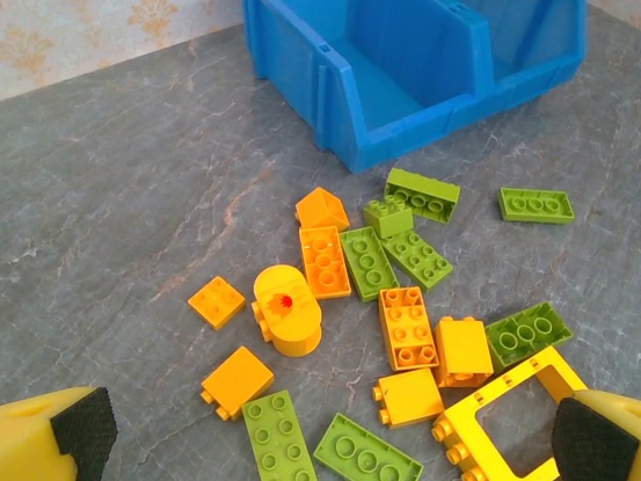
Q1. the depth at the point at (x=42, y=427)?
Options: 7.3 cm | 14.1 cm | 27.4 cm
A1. 7.3 cm

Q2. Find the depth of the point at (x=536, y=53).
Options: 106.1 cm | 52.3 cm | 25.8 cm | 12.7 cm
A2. 52.3 cm

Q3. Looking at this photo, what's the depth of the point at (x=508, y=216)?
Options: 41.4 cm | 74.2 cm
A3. 41.4 cm

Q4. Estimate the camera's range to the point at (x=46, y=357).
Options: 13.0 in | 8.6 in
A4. 13.0 in

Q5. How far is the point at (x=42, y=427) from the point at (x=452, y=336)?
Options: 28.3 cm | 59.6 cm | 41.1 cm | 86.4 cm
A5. 28.3 cm

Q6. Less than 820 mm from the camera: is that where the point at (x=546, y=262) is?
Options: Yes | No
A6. Yes

